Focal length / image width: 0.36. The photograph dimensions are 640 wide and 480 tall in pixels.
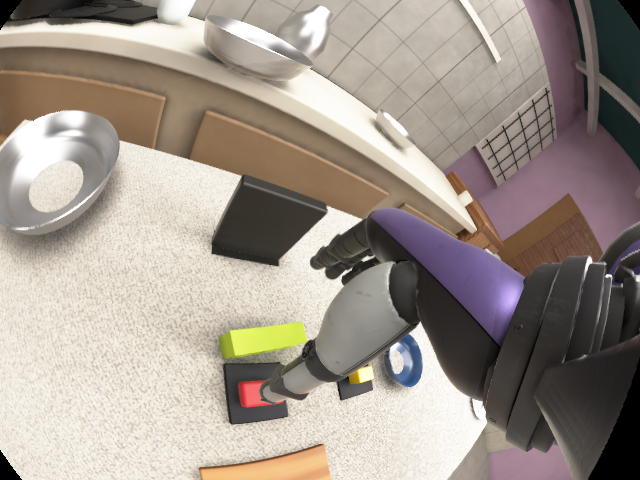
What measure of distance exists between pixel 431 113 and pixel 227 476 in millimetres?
1812

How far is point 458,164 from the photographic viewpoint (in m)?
2.261

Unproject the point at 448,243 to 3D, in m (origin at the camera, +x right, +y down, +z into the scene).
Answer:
(0.070, 0.002, 0.112)

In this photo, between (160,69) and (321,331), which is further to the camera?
(160,69)

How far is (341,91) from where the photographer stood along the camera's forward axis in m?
0.988

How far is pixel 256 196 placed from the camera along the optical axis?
31.3 cm

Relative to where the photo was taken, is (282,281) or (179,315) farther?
(282,281)

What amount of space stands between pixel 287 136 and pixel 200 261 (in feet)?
1.693

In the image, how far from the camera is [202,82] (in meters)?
0.480

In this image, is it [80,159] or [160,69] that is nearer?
[80,159]

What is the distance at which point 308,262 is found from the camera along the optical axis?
0.528 metres

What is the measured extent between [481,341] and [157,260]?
41.6cm

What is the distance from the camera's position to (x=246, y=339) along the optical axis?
28.1 centimetres

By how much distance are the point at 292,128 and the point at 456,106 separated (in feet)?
4.156

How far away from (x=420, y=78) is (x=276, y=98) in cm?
103.1

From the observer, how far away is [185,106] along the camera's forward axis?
525mm

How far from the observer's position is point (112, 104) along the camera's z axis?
40.1 centimetres

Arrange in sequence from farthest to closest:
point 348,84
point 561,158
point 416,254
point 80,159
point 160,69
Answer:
point 561,158, point 348,84, point 160,69, point 80,159, point 416,254

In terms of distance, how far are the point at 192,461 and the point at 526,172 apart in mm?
3943

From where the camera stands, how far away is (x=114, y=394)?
0.170m

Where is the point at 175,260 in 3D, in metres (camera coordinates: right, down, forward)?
(-0.246, 0.035, 0.339)

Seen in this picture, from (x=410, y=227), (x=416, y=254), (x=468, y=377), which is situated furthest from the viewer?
(x=410, y=227)

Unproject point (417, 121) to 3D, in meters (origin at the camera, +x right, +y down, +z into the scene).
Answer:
(0.649, -0.789, 1.302)
